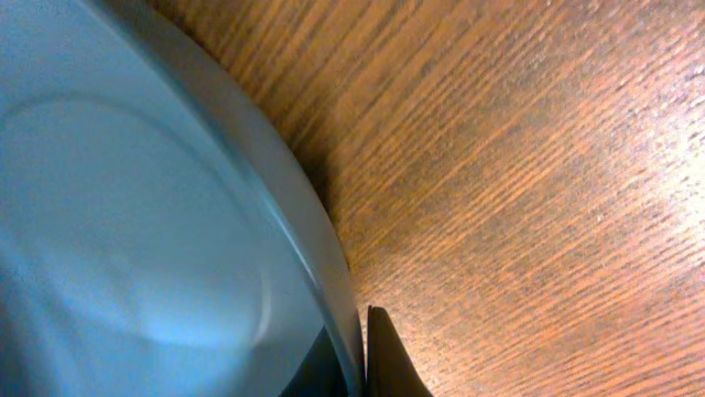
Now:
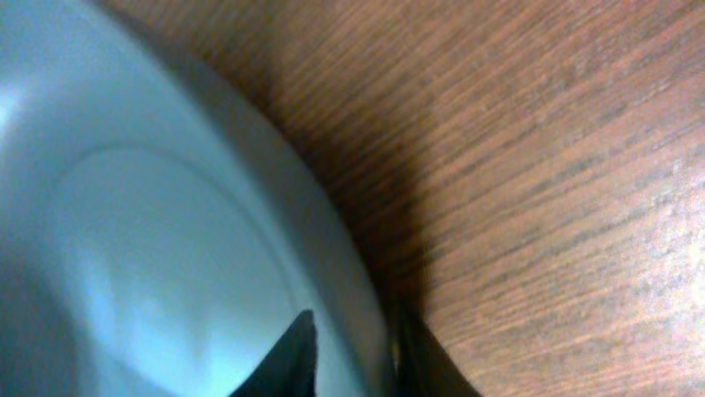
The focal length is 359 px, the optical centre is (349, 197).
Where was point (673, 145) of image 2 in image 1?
out of view
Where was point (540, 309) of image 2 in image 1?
[408, 155]
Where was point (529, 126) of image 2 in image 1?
out of view
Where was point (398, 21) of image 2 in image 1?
out of view
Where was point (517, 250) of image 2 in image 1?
[373, 105]
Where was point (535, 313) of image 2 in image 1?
[406, 160]
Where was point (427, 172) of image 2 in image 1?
[277, 54]
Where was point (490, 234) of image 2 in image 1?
[347, 97]
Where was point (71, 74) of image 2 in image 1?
out of view
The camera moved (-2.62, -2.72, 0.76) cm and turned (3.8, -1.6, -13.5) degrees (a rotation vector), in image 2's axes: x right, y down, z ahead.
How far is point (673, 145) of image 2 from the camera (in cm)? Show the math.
Match in image 1: out of view, so can't triangulate
Estimated depth ≈ 6.8 cm
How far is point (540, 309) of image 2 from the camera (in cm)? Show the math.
Match in image 1: (408, 155)
Lens distortion: small
Corrected for the turn = (408, 155) rotated by (-3.8, 1.6, 13.5) degrees = (423, 195)
Parallax in x = 423 − 540 = -117 px
Pixels from centre = 423 − 349 = 74 px
Depth = (focal length × move right − pixels from centre × move ahead) / parallax = (359 × (-2.62) − 74 × 0.76) / (-117) = (-940.58 − 56.24) / (-117) = -996.82 / (-117) = 8.5 cm
